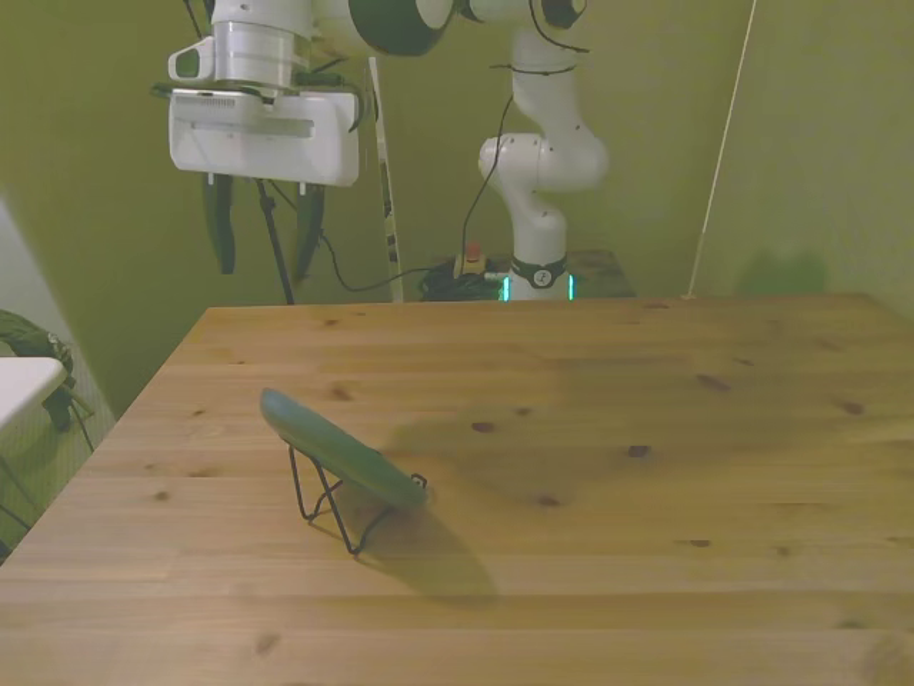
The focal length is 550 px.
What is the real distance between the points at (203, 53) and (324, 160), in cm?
14.3
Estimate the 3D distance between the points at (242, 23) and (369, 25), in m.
0.11
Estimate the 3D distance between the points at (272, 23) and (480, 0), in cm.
47.0
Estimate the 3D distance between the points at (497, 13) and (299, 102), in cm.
48.5
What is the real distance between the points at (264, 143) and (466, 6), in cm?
51.1
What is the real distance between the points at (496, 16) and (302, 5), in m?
0.45
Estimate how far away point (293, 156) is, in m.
0.51
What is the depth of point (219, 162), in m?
0.54
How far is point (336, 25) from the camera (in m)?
0.52
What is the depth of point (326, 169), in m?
0.50
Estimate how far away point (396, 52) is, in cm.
51.8
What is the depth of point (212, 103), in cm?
52.2
